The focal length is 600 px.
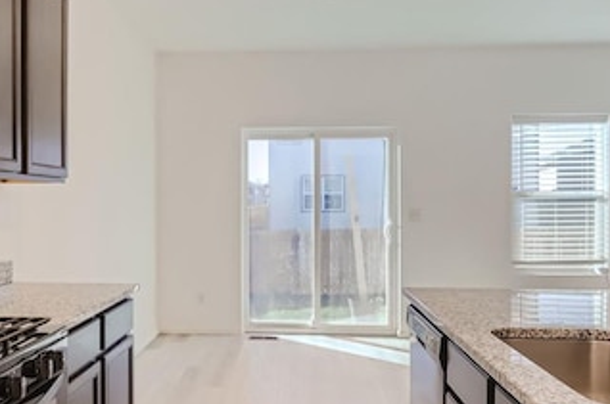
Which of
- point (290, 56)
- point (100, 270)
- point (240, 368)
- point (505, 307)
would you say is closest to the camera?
point (505, 307)

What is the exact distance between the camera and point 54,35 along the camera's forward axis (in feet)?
8.40

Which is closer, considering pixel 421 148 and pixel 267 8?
pixel 267 8

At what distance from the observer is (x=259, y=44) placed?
5.59 m

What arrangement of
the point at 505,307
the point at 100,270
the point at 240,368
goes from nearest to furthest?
the point at 505,307
the point at 100,270
the point at 240,368

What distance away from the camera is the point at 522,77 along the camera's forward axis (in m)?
5.92

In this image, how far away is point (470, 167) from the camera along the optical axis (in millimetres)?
5914

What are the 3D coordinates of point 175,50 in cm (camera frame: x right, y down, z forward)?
(-126, -146, 572)

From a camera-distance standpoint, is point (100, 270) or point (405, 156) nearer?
point (100, 270)

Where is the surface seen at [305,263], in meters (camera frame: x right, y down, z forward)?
(-0.01, 0.61, 6.02)

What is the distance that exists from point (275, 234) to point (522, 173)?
7.95 ft

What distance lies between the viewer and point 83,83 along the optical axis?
3.71 m

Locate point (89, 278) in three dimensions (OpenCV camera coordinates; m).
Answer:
(-1.38, 0.49, 3.73)

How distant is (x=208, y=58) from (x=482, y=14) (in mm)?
2518

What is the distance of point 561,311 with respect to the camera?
90.3 inches

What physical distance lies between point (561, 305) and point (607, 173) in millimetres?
4059

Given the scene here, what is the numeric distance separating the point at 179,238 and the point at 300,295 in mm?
1326

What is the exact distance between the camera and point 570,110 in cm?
593

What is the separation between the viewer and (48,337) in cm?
168

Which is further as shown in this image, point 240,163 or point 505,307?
point 240,163

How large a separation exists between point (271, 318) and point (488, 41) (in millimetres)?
3307

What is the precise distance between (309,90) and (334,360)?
255cm

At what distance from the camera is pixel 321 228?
6.02m
